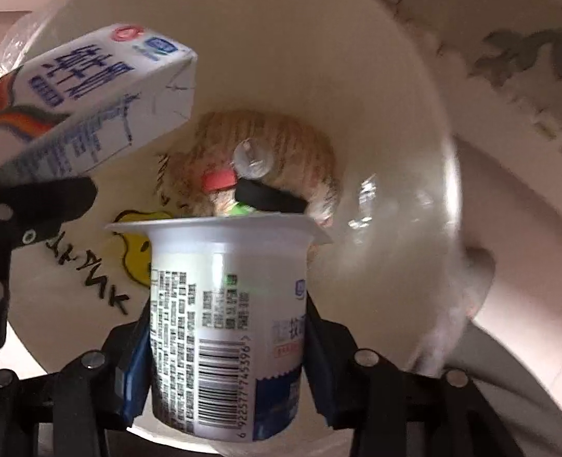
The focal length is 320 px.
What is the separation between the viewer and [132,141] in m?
0.107

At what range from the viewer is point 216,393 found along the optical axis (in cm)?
7.2

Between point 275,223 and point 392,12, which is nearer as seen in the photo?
point 275,223

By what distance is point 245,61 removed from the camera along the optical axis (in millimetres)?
222

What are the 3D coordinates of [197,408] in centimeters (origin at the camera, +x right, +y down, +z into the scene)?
(-2.0, 4.7, 7.2)

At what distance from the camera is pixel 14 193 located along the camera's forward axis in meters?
0.070

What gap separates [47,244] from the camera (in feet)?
0.574

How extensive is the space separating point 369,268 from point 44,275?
0.202 meters

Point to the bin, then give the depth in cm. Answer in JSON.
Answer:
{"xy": [362, 89], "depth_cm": 14.8}

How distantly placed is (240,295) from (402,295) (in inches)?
3.14

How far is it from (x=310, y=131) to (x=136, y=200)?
0.196 m

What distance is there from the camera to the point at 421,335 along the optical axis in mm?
106

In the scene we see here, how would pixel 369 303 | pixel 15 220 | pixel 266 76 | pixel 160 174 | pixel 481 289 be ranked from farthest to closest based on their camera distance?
pixel 481 289 > pixel 160 174 > pixel 266 76 > pixel 369 303 > pixel 15 220

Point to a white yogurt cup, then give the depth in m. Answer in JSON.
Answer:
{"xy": [227, 323], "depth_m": 0.075}

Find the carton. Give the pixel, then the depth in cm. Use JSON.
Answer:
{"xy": [50, 115], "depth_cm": 7.4}

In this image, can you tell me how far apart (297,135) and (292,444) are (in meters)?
0.309

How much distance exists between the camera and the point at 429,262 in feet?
0.366

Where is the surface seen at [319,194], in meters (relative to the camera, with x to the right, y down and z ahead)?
(0.044, -0.038, 0.359)

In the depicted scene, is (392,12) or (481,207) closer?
(392,12)

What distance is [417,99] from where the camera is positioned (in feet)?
0.352
